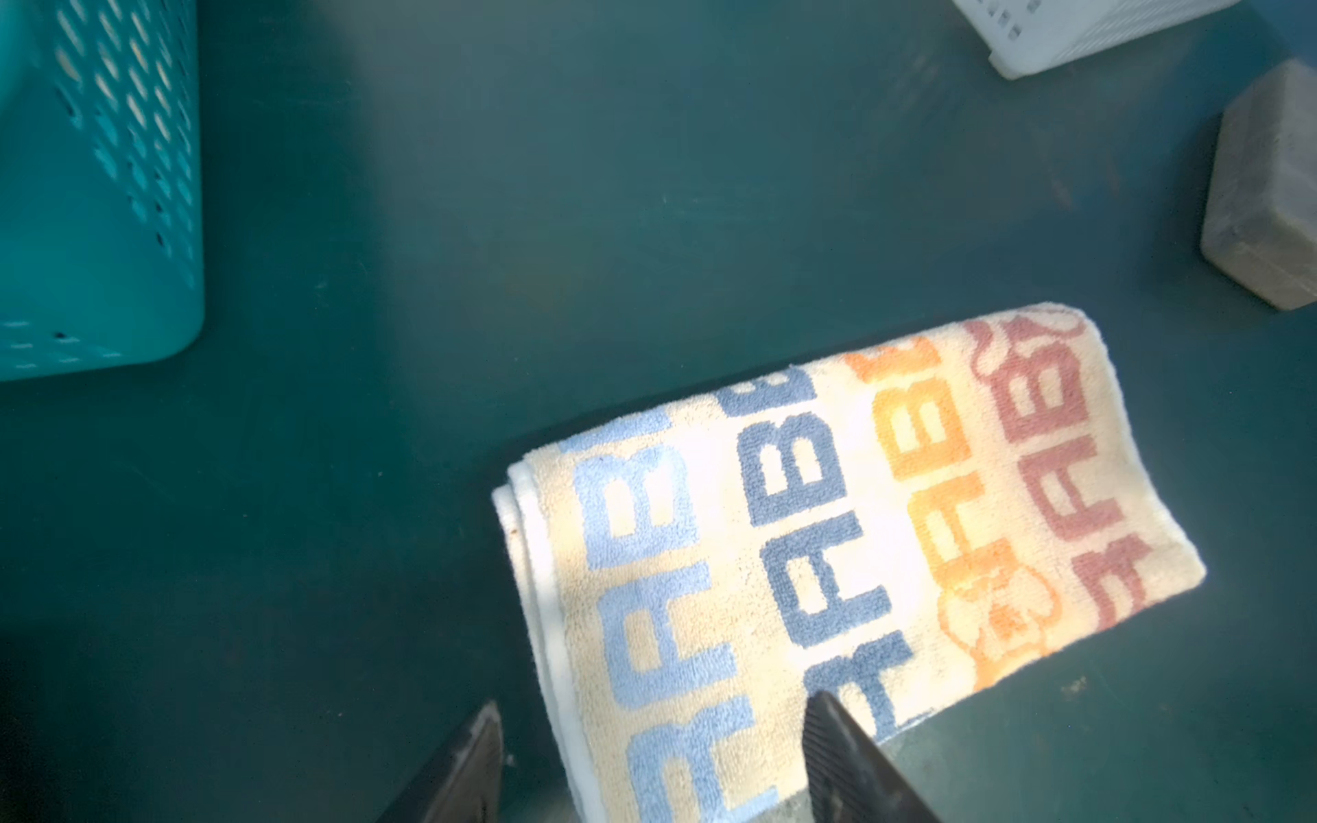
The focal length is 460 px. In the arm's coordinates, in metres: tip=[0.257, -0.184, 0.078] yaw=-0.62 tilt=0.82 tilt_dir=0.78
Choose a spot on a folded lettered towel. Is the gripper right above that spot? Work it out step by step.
Folded lettered towel: pixel (821, 543)
Spot straight below the gripper: (616, 687)
Offset right in the image ≈ 0.073 m
Offset up in the image ≈ 0.041 m
Image right, in the arm's axes = (cos(yaw), sin(yaw)) = (cos(-0.62), sin(-0.62)) = (0.814, -0.581)
Image up, in the arm's axes = (-sin(yaw), cos(yaw)) = (0.581, 0.814)
Move = offset right × image right + offset up × image up = 0.073 × (0.814, -0.581) + 0.041 × (0.581, 0.814) = (0.083, -0.009) m
Target = tip + move = (0.257, -0.184) + (0.083, -0.009) = (0.340, -0.193) m
Length of the move = √(0.083² + (-0.009)²) = 0.083 m
Lined up (within 0.02 m)? 0.083 ≥ 0.02, so no
